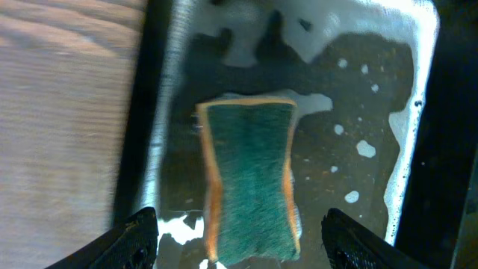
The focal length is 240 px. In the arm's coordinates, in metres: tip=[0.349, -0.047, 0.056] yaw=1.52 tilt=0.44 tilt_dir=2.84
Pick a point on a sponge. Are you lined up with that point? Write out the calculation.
Sponge: pixel (252, 227)
Going straight down, the gripper lands at: (231, 195)
Offset right in the picture ~ 0.012 m
Offset up in the picture ~ -0.018 m
Picture right, in the arm's axes = (cos(yaw), sin(yaw)) = (cos(1.52), sin(1.52)) = (0.051, 0.999)
Picture up, in the arm's axes = (-sin(yaw), cos(yaw)) = (-0.999, 0.051)
Move = offset right * picture right + offset up * picture up = 0.012 * (0.051, 0.999) + (-0.018) * (-0.999, 0.051) = (0.019, 0.011) m
New position = tip + move = (0.349, -0.047) + (0.019, 0.011) = (0.368, -0.036) m
Length of the move = sqrt(0.019**2 + 0.011**2) = 0.022 m
Lined up (within 0.02 m)? 0.022 >= 0.02, so no
